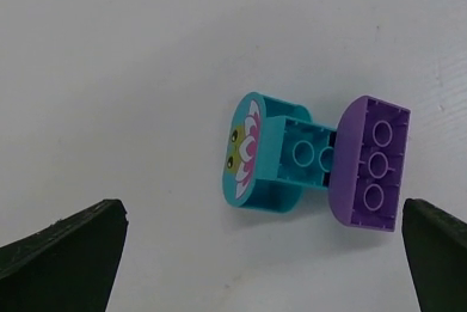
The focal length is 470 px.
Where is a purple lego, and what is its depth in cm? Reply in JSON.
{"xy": [372, 133], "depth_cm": 22.8}
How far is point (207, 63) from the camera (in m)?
0.309
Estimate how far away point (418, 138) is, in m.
0.260
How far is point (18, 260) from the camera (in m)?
0.095
